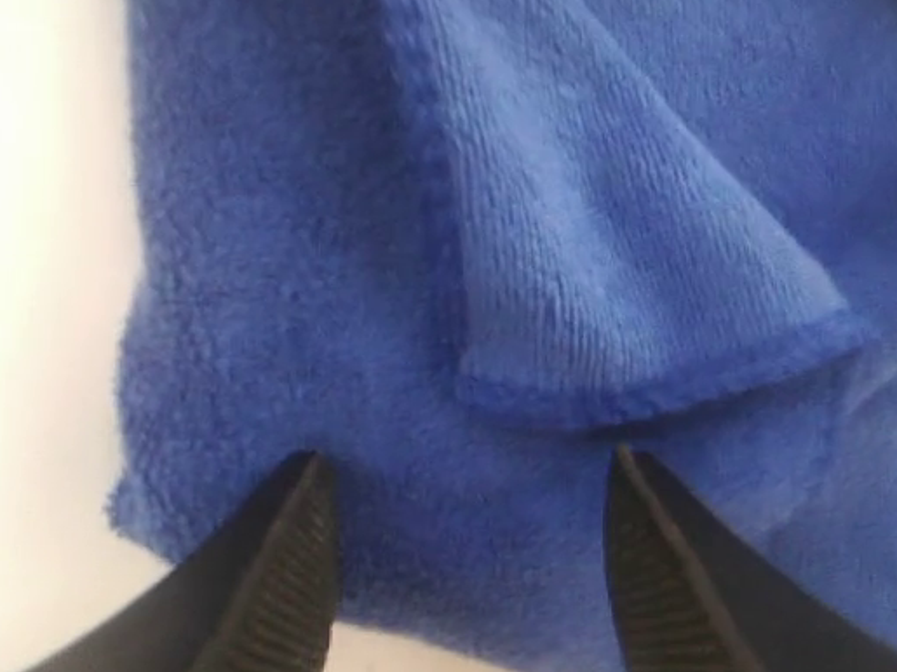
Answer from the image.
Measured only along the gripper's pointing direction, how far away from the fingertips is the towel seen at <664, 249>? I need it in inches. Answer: 1.2 inches
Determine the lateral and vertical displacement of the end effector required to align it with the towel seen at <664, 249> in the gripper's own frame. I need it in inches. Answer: right: 1.2 inches, then up: 1.1 inches
